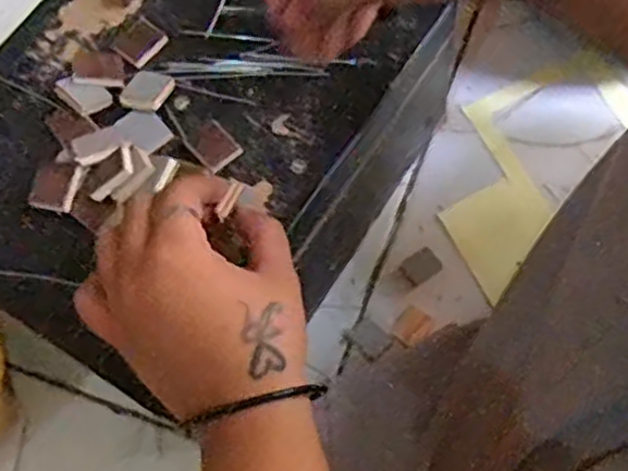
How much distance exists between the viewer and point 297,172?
1.272 feet

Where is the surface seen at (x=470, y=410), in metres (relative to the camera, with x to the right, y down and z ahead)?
(0.086, 0.096, 0.396)

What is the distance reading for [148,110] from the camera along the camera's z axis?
0.396 metres

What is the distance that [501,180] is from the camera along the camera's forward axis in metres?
0.515

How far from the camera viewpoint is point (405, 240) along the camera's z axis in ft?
1.670

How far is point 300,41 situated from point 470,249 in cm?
22.1

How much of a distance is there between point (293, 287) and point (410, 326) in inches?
7.19

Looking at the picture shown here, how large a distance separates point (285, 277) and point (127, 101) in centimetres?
14.5

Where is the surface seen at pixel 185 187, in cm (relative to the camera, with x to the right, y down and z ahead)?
(-5.6, -2.1, 32.8)

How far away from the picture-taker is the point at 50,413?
0.485 meters

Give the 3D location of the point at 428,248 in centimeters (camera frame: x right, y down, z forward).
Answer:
(7.9, 0.9, 50.2)

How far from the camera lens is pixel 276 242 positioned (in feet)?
1.095

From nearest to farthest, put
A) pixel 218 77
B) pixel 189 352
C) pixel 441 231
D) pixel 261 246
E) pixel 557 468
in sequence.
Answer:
pixel 189 352 → pixel 261 246 → pixel 557 468 → pixel 218 77 → pixel 441 231

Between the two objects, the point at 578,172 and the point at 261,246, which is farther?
the point at 578,172

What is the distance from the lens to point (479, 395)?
0.398 metres

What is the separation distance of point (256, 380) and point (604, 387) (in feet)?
0.644

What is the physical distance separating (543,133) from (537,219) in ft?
0.226

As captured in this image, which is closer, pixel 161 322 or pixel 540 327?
pixel 161 322

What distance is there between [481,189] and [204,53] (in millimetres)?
216

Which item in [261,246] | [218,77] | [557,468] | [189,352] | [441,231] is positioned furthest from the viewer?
[441,231]

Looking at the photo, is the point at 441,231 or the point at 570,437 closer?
the point at 570,437

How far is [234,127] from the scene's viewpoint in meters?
0.396

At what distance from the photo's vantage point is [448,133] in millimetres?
529
